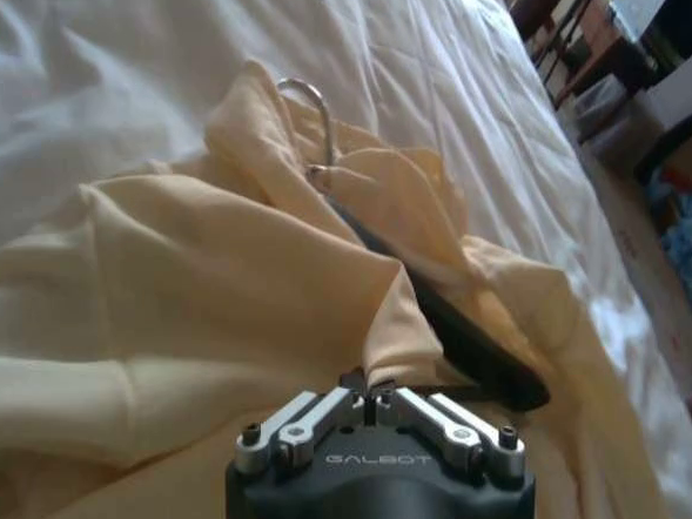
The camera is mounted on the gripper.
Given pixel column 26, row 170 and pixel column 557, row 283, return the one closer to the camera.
pixel column 26, row 170
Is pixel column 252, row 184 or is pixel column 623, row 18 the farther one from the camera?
pixel column 623, row 18
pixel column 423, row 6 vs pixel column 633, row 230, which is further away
pixel column 633, row 230
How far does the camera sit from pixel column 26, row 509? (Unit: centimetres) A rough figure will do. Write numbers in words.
fourteen centimetres
